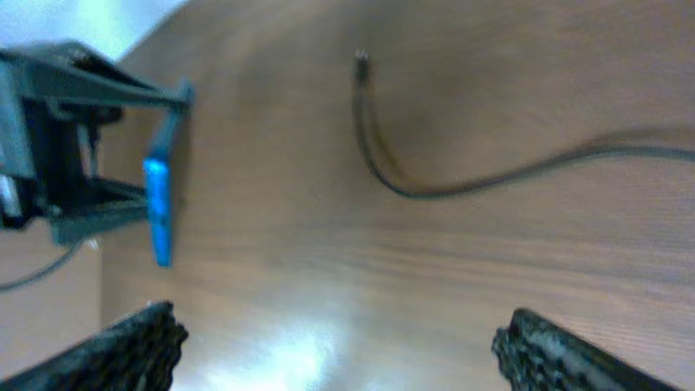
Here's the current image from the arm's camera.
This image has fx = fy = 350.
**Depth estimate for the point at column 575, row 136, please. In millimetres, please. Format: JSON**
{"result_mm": 225}

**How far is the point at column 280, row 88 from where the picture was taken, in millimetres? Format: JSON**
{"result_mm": 420}

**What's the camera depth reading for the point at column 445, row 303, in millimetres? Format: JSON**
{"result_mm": 277}

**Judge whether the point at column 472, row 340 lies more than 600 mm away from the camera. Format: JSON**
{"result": false}

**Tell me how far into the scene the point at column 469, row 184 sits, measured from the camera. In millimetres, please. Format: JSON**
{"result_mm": 268}

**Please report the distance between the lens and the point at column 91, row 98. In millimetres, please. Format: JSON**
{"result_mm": 199}

